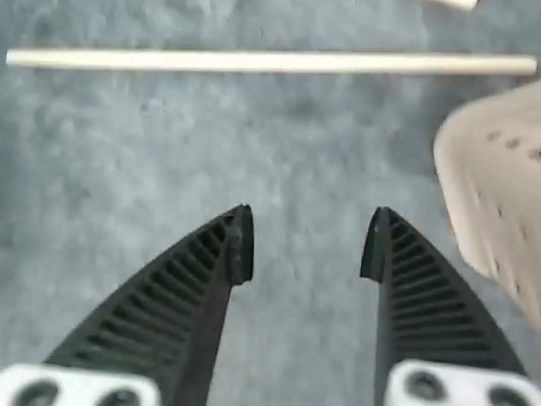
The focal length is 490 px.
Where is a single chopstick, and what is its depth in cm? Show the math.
Pixel: (262, 62)
Endpoints: (5, 58), (537, 65)
Size in the image = √((537 - 5)² + (65 - 58)²) = 532 px
Real size ≈ 20.4 cm
Depth = focal length × real size / size in the image = 490 × 20.4 / 532 = 18.8 cm
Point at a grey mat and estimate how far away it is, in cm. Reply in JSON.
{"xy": [100, 190], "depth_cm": 20.3}
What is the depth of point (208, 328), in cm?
9.8
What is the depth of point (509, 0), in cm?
18.8
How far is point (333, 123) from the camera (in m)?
0.197
